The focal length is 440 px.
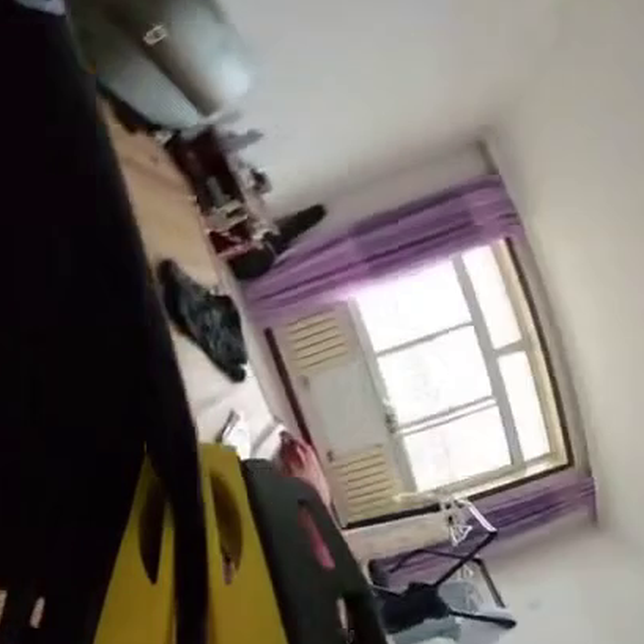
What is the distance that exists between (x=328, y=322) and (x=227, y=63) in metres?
3.237

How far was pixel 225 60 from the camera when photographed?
2.156 metres

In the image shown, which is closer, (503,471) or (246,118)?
(246,118)

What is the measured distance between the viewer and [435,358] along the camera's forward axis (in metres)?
5.173

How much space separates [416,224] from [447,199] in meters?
0.473

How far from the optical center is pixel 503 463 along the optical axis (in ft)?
16.847

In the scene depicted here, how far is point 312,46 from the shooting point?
2410mm

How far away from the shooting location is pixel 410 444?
16.809 feet

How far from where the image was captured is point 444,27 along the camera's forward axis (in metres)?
2.651

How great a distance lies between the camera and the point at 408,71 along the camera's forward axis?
3069 mm

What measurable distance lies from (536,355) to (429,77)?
327.3 cm

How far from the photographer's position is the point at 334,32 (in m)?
2.357

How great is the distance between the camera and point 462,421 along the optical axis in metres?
5.159

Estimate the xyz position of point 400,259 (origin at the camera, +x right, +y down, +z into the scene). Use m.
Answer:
(0.870, -0.688, 4.941)

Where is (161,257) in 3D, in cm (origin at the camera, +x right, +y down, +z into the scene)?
(-59.8, -26.0, 162.2)

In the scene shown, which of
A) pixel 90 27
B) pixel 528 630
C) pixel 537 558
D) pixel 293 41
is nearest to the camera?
pixel 90 27

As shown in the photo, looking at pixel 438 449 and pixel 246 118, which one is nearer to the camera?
pixel 246 118

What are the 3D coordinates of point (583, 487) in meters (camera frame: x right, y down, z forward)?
(3.200, 1.746, 4.713)

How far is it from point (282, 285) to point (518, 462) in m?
3.503

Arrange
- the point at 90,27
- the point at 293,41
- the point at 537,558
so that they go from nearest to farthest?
the point at 90,27 < the point at 293,41 < the point at 537,558

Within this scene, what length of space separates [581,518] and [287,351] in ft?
13.719

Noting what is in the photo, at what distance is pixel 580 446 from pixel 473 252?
2.496 m
